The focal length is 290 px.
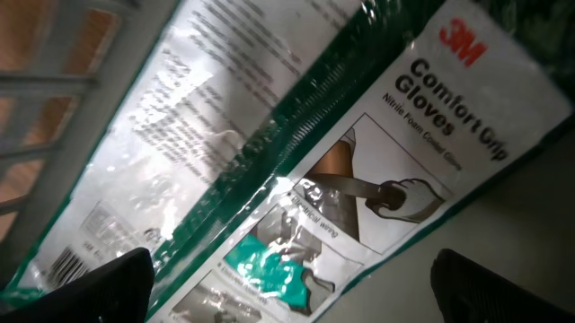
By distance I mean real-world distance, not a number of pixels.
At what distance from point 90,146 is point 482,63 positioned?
15.7 cm

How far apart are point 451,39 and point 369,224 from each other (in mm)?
71

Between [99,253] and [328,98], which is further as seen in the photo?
[99,253]

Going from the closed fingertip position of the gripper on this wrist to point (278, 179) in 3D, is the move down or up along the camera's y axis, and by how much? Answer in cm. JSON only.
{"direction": "up", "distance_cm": 2.7}

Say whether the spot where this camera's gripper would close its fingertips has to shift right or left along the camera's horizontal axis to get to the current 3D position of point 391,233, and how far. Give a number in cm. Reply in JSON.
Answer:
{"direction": "right", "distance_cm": 4.2}

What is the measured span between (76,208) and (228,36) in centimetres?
11.2

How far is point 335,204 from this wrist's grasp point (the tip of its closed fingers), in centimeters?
3.2

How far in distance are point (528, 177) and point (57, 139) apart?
0.188 metres

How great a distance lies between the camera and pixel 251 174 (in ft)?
0.382

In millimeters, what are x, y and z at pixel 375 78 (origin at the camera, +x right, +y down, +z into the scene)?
(29, -28, 98)

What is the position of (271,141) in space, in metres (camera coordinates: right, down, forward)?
(-0.007, -0.008, 0.111)

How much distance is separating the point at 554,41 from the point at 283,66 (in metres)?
0.087

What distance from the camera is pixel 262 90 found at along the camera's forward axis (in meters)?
0.107

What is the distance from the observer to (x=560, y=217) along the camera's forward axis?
111 mm

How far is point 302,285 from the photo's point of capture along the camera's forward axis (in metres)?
0.130

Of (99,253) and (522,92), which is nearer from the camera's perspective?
(522,92)

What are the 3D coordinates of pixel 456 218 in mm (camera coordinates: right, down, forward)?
(68, 23, 117)

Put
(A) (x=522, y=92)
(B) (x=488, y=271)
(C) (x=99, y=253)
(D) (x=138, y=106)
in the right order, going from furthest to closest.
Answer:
1. (C) (x=99, y=253)
2. (D) (x=138, y=106)
3. (A) (x=522, y=92)
4. (B) (x=488, y=271)

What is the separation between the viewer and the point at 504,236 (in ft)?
0.383

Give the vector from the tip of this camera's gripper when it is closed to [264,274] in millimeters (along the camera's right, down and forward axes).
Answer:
(-10, 16, 34)

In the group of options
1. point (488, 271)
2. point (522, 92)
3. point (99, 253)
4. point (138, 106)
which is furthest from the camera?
point (99, 253)

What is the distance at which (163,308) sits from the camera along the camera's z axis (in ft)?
0.484

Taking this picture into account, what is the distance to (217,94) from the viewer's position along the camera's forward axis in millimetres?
111

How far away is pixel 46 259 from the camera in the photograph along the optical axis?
6.05 inches

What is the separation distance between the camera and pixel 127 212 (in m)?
0.135

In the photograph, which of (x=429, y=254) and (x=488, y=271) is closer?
(x=488, y=271)

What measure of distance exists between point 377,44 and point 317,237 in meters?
0.076
